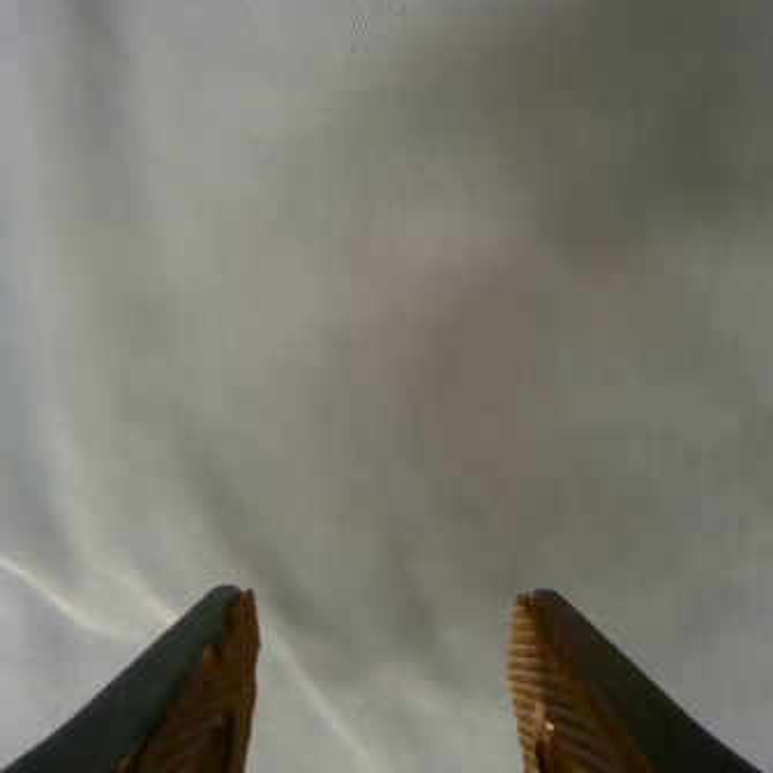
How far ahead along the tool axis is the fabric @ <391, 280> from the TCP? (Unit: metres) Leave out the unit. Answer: 0.078
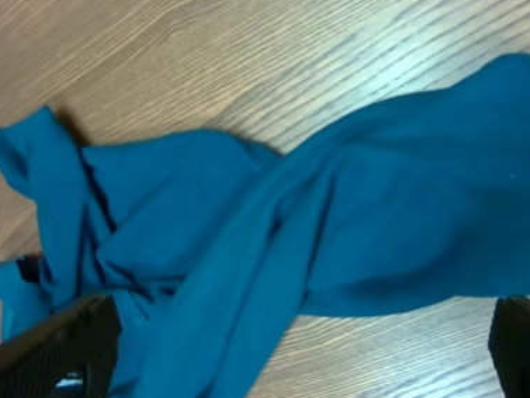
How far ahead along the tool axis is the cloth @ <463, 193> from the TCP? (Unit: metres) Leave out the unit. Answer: 0.223
